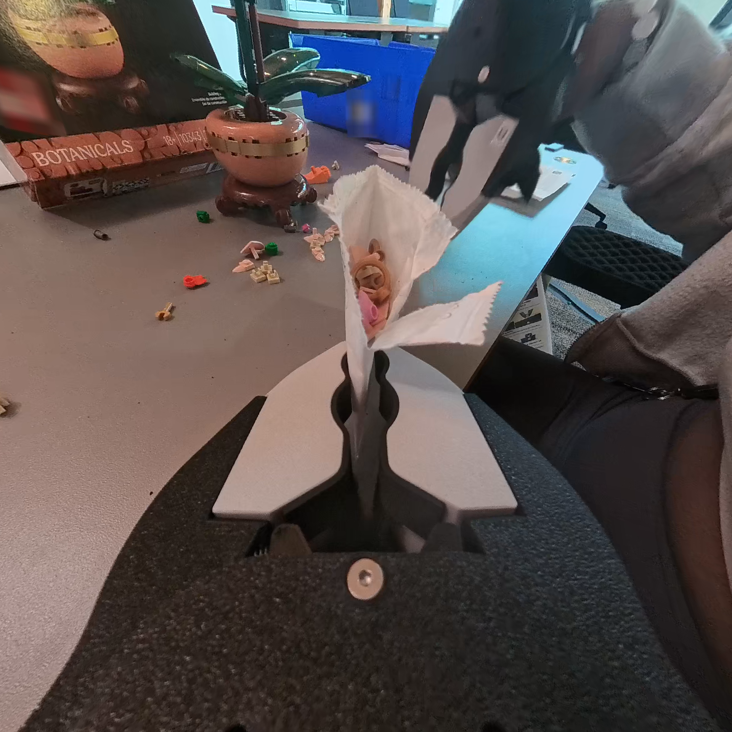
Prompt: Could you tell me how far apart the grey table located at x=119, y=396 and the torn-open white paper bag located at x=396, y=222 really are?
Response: Around 15.6 centimeters.

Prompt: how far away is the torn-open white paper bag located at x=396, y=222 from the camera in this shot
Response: Around 12.2 centimeters.

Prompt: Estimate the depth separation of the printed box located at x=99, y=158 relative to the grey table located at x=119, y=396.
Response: Around 9.3 centimeters.

